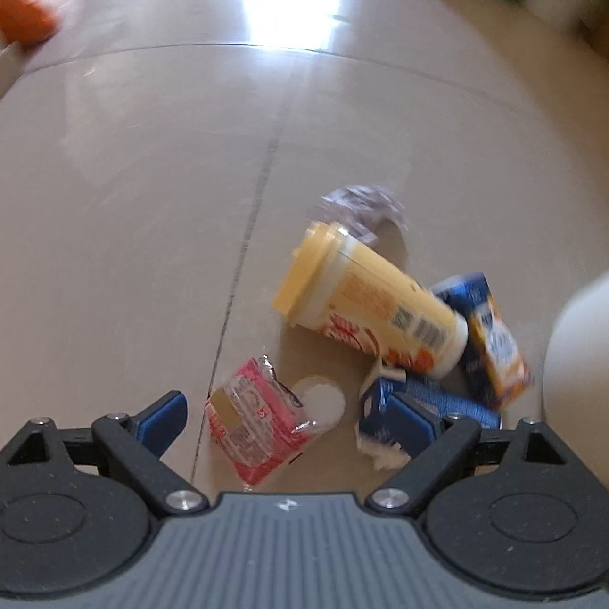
<question>How wide must the gripper open to fit around the yellow cup? Use a full sentence.</question>
<answer>Edge to edge, the yellow cup spans 6.1 cm.</answer>
<question>i need the depth for the yellow cup
Use a full sentence.</question>
<answer>The camera depth at the yellow cup is 21.4 cm.</answer>
